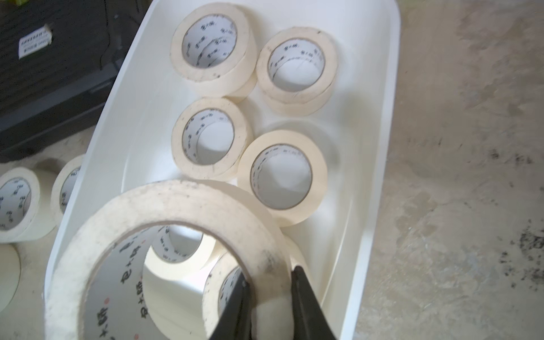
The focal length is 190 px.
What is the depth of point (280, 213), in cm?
23.4
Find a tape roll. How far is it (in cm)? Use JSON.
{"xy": [297, 61], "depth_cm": 31.0}
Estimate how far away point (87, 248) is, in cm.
8.3
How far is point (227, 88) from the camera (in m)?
0.264
